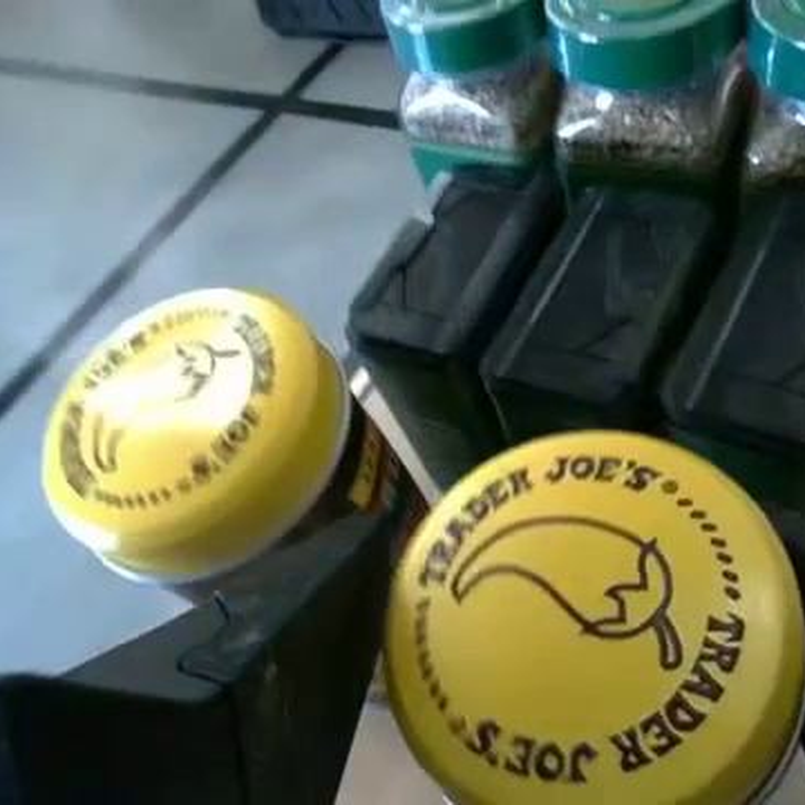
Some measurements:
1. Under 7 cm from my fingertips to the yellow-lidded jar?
yes
